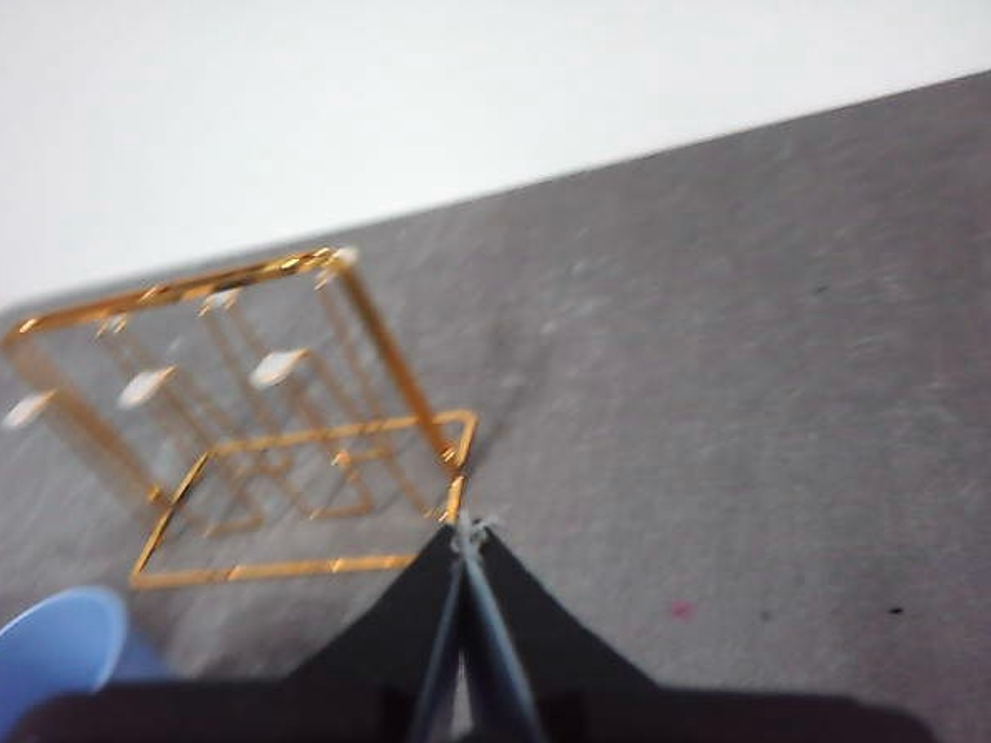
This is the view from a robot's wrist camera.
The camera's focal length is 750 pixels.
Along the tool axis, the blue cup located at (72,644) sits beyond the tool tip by 18 cm.
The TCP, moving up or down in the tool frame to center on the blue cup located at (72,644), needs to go 16 cm down.
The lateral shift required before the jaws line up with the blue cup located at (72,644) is 19 cm left.
